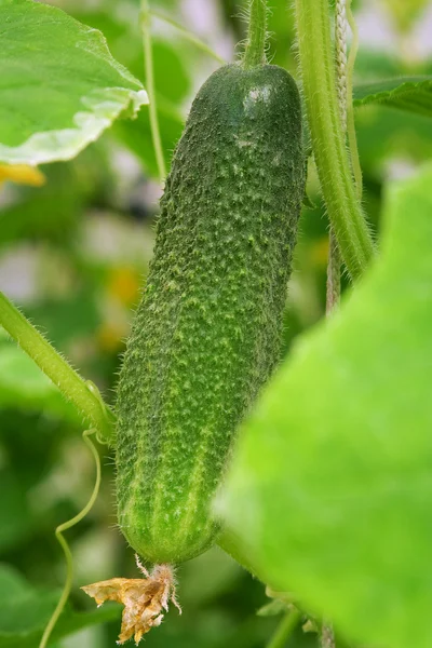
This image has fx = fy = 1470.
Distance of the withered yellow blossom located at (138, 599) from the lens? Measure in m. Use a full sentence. The withered yellow blossom located at (138, 599) sits 0.353 m from the camera.
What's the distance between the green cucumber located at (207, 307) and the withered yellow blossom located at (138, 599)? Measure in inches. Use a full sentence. Taking depth into account, the green cucumber located at (207, 307) and the withered yellow blossom located at (138, 599) are 2.9 in apart.
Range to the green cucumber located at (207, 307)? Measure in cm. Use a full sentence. The green cucumber located at (207, 307) lies at roughly 35.6 cm from the camera.
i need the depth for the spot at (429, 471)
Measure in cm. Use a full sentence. The z-distance from the camera to the spot at (429, 471) is 23.9 cm.
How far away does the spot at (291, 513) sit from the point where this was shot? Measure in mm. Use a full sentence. The distance from the camera to the spot at (291, 513) is 233 mm.
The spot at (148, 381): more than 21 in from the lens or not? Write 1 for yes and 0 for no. 0
